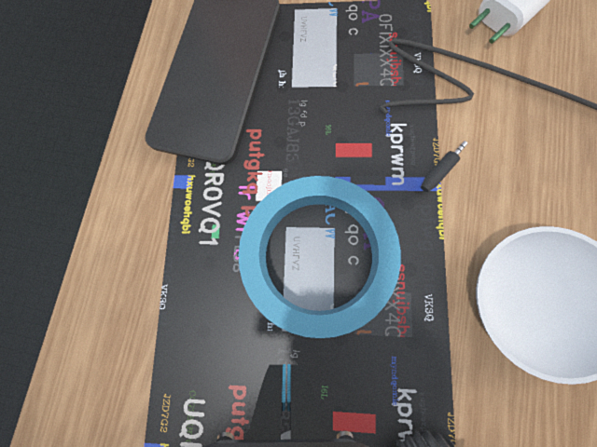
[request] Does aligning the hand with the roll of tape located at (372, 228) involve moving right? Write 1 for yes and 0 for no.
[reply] 1
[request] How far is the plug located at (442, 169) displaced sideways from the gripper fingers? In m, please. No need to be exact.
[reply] 0.11 right
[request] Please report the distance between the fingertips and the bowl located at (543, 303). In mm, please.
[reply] 175
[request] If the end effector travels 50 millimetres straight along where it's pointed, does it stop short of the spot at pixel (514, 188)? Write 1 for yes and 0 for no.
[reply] 1
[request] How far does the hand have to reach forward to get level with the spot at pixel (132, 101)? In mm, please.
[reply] 152
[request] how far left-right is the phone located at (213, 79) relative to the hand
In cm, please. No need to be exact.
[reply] 6 left
